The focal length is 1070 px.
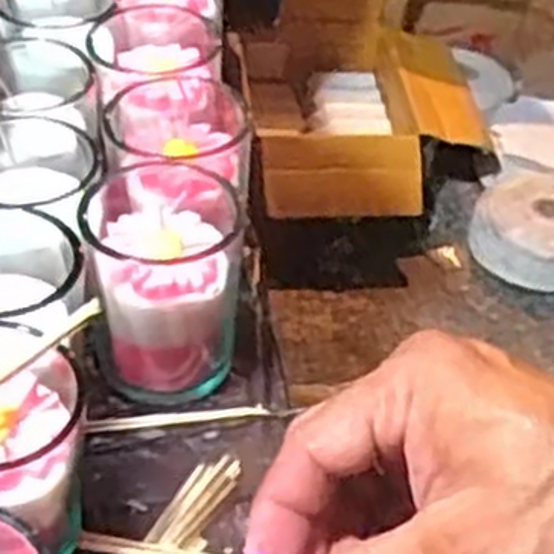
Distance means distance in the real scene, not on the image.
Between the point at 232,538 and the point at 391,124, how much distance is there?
134.9 cm

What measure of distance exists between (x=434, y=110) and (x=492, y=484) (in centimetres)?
153.7

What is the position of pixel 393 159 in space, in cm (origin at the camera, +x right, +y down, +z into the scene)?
(17.3, -17.5, 164.5)

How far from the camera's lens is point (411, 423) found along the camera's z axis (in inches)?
11.81

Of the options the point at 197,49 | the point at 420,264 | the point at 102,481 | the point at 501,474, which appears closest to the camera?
the point at 501,474

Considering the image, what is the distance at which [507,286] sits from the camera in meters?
1.665

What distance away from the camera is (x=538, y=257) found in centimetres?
161.5

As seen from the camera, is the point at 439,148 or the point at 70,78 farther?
the point at 439,148

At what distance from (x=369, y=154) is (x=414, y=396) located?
1.360m

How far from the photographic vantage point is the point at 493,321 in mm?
1628

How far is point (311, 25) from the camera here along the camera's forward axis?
6.051 ft

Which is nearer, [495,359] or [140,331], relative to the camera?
[495,359]

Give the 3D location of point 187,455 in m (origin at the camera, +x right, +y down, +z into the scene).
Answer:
(-0.041, 0.083, 0.494)

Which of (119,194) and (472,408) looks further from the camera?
(119,194)

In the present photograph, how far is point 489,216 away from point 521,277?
0.105 m

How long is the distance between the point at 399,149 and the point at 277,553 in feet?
4.527

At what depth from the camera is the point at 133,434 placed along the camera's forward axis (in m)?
0.497

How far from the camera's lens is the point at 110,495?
18.67 inches

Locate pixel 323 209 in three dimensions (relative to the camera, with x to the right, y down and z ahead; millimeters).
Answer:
(68, -100, 1623)

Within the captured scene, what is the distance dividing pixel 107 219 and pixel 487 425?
254 millimetres

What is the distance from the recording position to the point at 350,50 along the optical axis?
6.293ft

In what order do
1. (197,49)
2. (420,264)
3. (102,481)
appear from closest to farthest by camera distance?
(102,481), (197,49), (420,264)

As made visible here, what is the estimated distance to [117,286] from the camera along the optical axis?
1.547 ft
